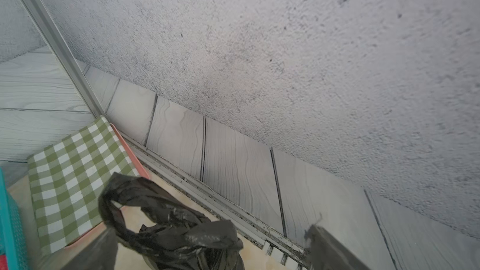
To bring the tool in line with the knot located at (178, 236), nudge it left.
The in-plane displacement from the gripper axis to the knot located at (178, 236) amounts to 0.9 inches to the left and 1.1 inches down.
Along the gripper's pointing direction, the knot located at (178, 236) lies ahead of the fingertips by 0.6 inches.
